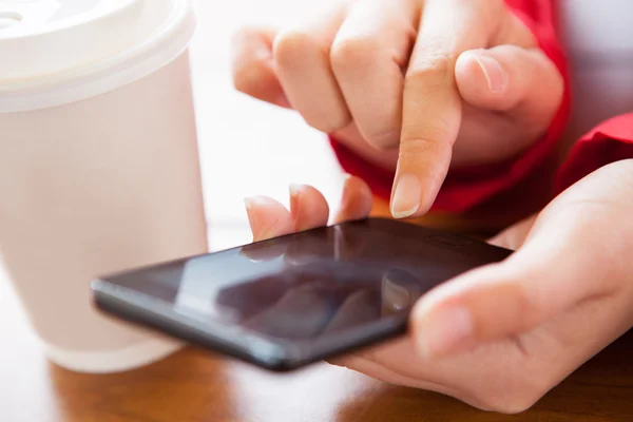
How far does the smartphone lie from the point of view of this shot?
about 29.8 centimetres
